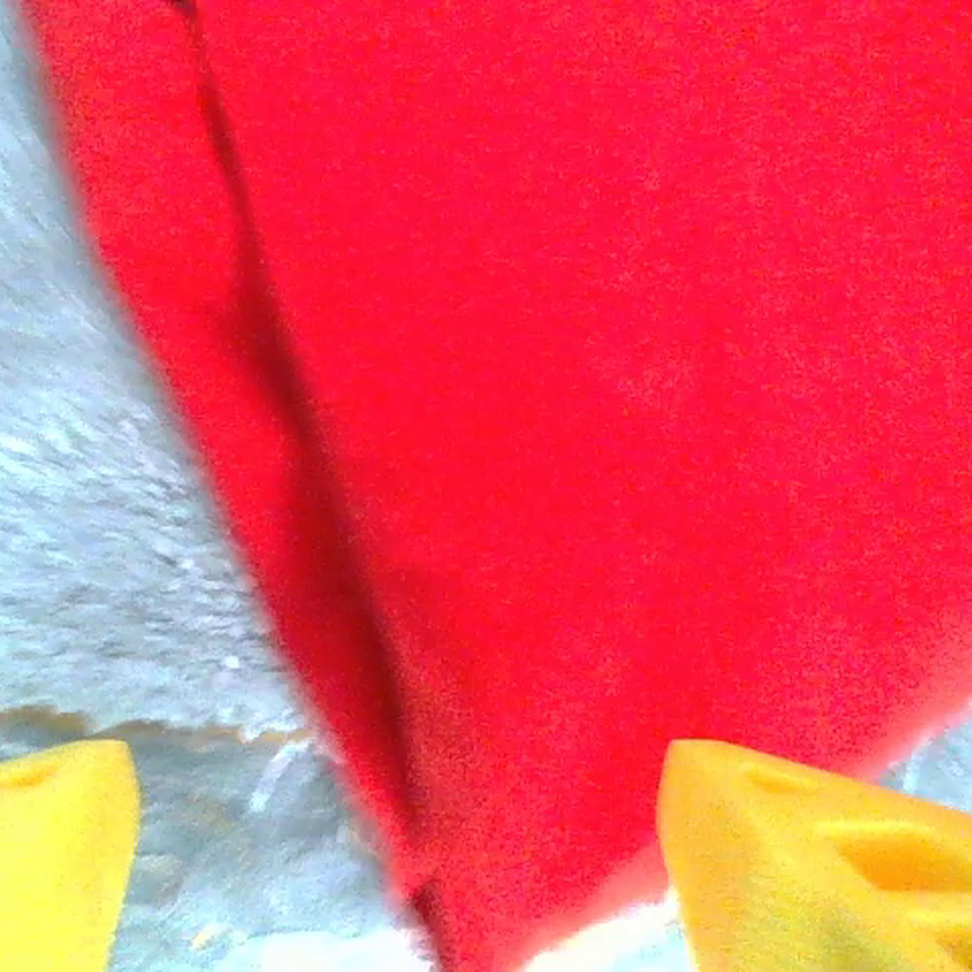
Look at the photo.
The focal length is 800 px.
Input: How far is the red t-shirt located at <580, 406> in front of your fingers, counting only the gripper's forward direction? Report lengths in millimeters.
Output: About 71 millimeters.
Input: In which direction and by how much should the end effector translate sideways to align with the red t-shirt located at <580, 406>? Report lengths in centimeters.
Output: Just about 3.4 centimeters right.
